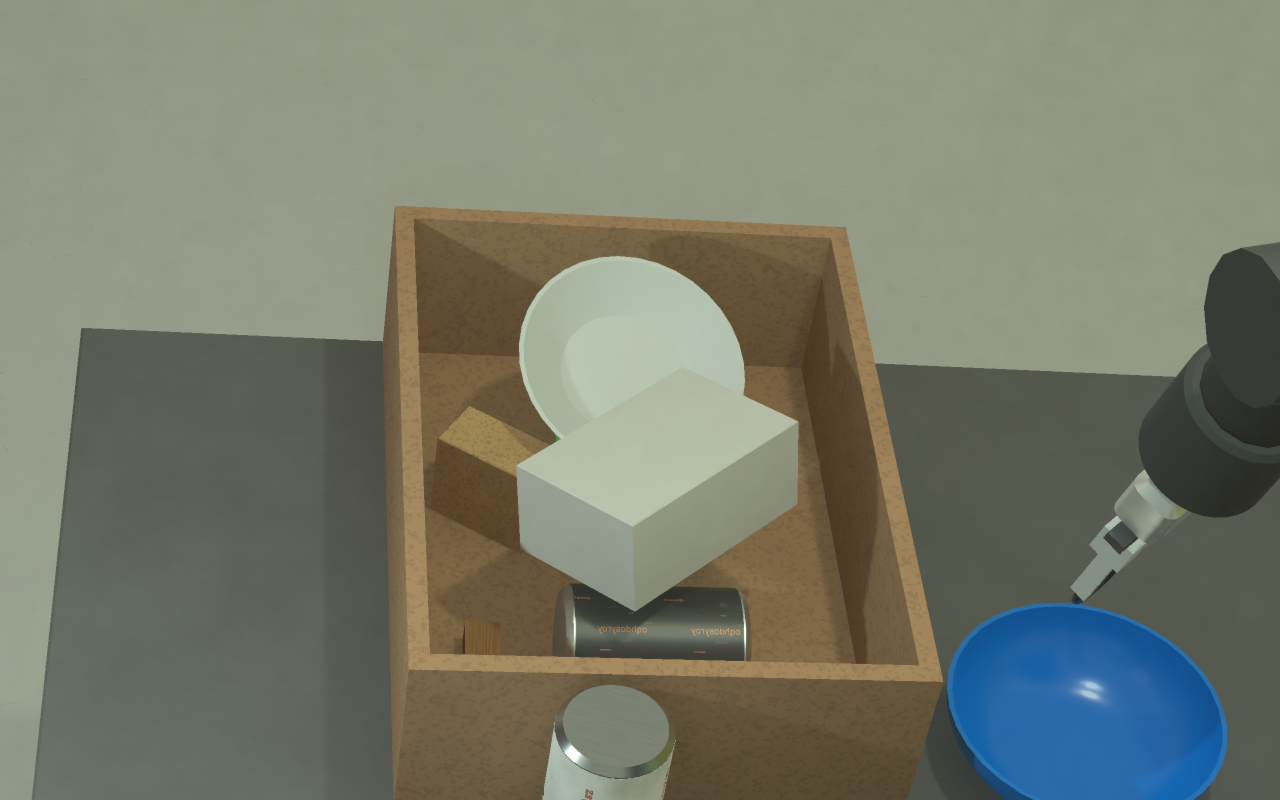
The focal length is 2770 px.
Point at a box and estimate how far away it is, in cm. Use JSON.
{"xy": [657, 487], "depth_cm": 159.1}
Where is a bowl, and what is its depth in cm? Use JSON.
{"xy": [1083, 708], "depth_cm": 171.3}
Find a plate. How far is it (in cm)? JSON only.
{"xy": [619, 338], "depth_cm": 176.7}
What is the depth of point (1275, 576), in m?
1.829
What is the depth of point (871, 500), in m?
1.694
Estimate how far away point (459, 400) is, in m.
1.847
